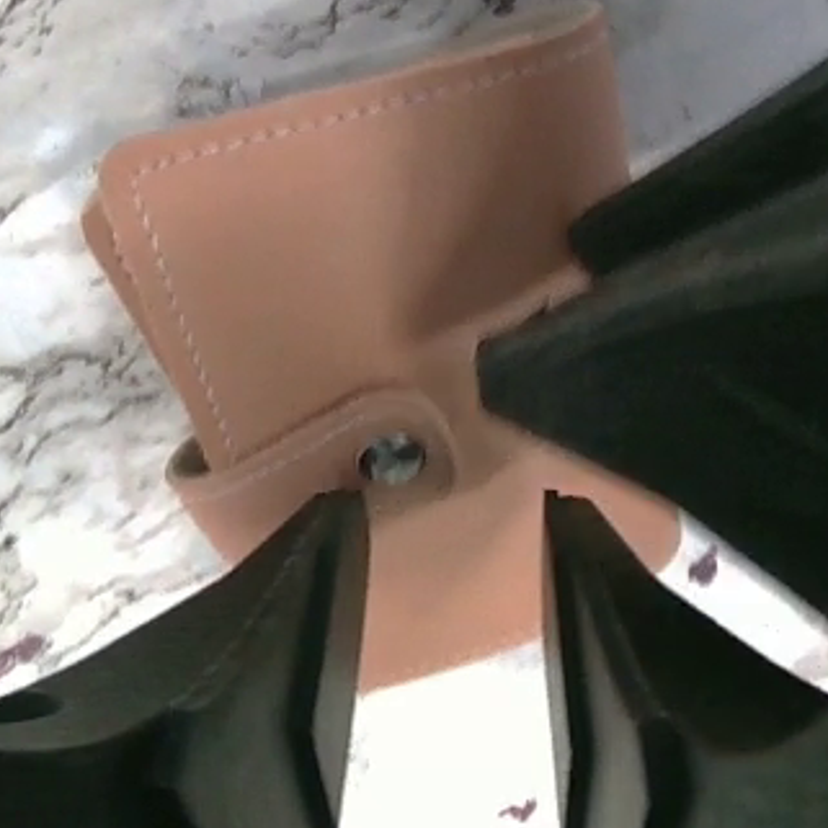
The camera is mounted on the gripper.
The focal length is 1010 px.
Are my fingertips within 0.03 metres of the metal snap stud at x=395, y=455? yes
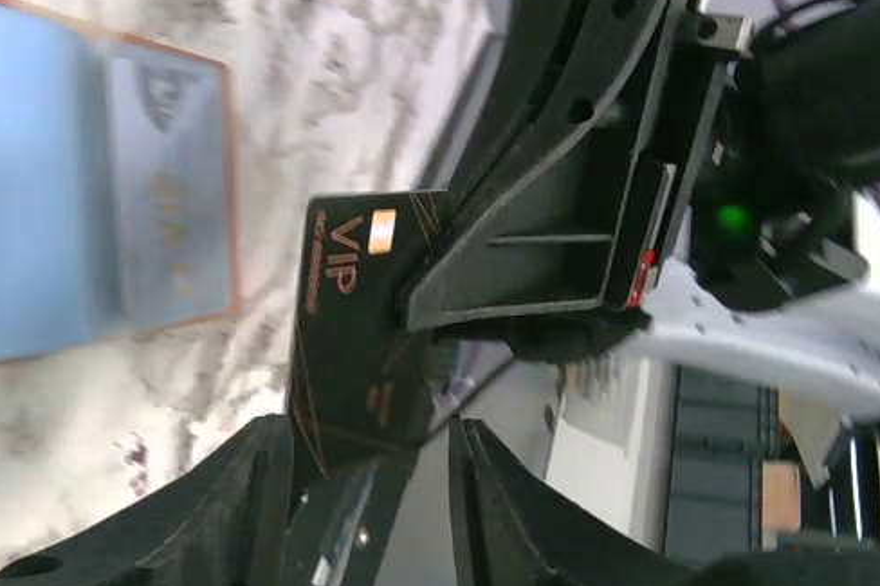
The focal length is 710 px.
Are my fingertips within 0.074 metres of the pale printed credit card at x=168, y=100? no
